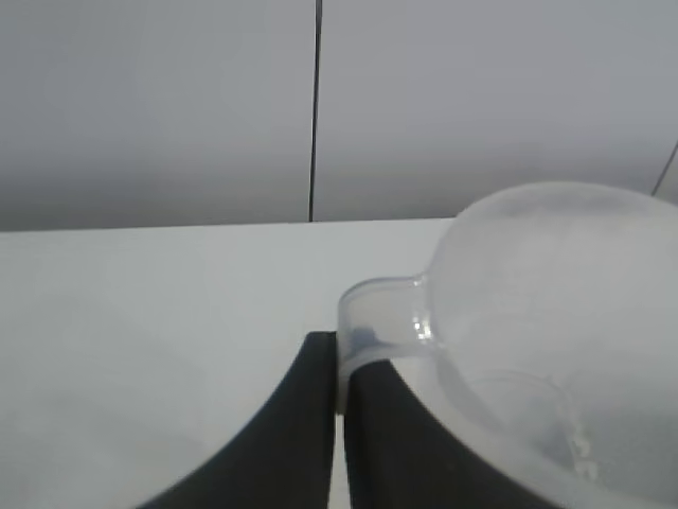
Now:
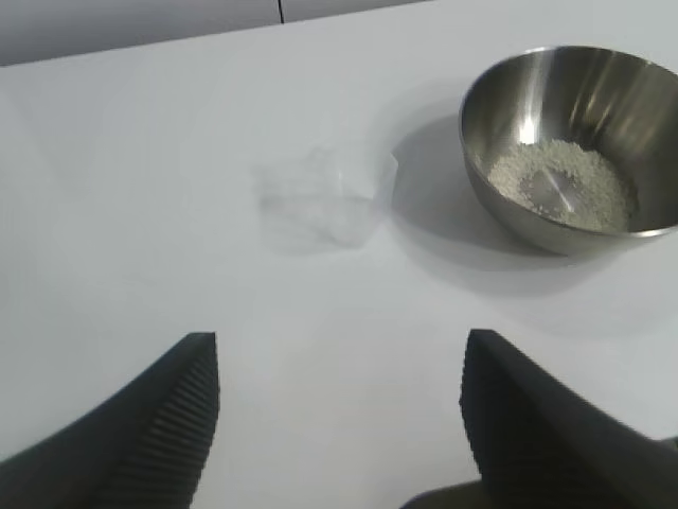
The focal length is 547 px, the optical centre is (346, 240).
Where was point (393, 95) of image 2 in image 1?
[508, 379]
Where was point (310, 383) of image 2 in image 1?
out of view
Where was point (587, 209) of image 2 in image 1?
out of view
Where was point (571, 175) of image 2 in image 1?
out of view
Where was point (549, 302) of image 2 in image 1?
out of view
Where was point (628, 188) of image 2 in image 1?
out of view
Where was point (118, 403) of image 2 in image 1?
on the gripper
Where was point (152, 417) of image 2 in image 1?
on the gripper
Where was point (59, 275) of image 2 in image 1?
out of view
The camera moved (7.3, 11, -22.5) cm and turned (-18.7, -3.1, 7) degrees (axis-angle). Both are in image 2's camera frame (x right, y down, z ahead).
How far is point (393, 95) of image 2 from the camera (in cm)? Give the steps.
In image 1: (508, 379)
Lens distortion: small
Corrected for the turn = (508, 379) rotated by (18.7, 3.1, -7) degrees = (542, 176)
Disparity in x = 542 - 393 = 149 px
Pixels from centre = 542 - 346 = 196 px
Depth = (focal length * move right - pixels from centre * move ahead) / disparity = (547 * 7.3 - 196 * (-22.5)) / 149 = (3993.1 - (-4410)) / 149 = 8403.1 / 149 = 56.4 cm
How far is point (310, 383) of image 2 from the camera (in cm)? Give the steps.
In image 1: out of view, so can't triangulate
Depth: about 40.3 cm
